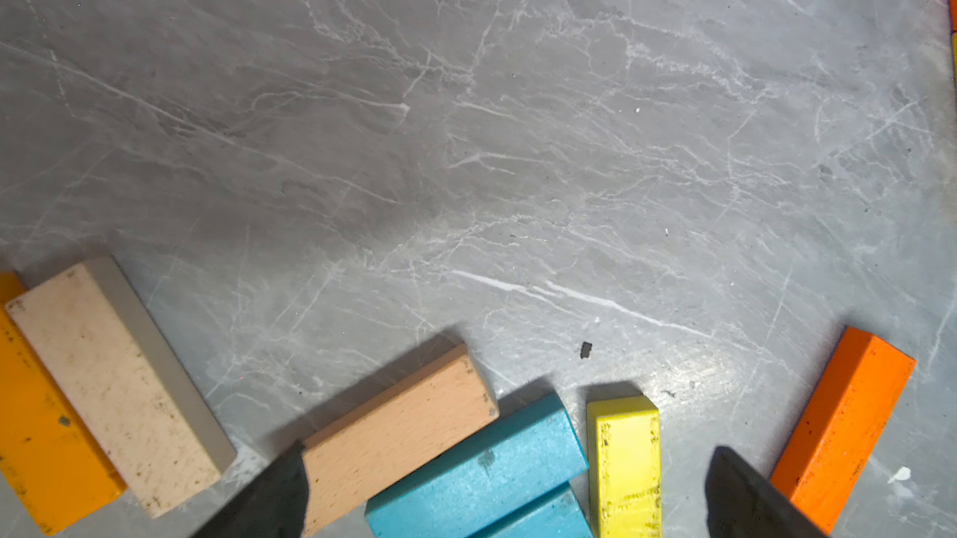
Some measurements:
does the gripper need to shift right to line up with the pale tan block near <85, 323> -> No.
does the gripper need to shift right to line up with the orange block near <867, 371> -> Yes.
does the gripper need to shift right to line up with the yellow block near <625, 425> -> Yes.
tcp to the pale tan block near <85, 323> along the approach axis, how far
Roughly is fine. -> The pale tan block near <85, 323> lies ahead of the gripper tips, along the gripper axis, by 60 millimetres.
Compute the depth of the yellow block near <625, 425> in camera coordinates. Roughly is fine. -> From where the picture was taken, the yellow block near <625, 425> is about 186 millimetres away.
